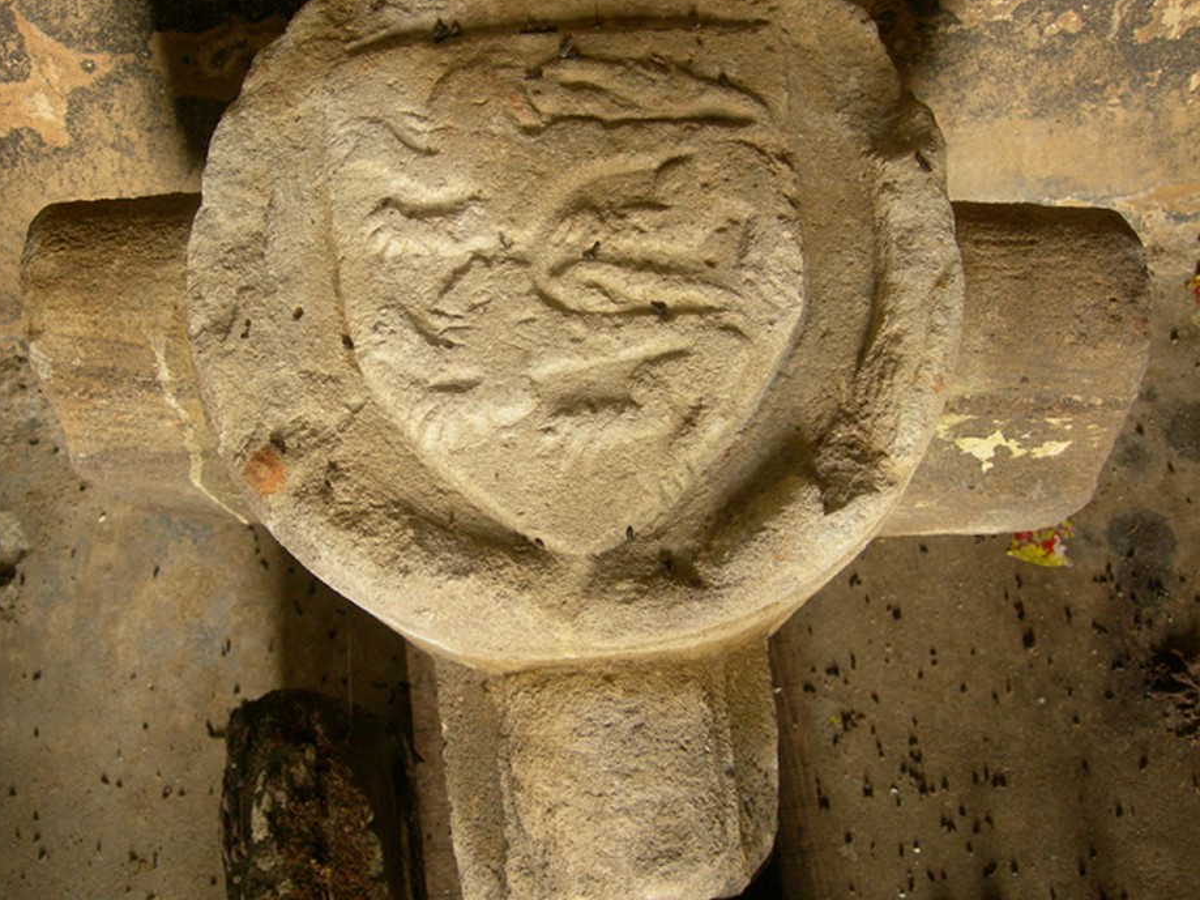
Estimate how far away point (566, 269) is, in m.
0.875
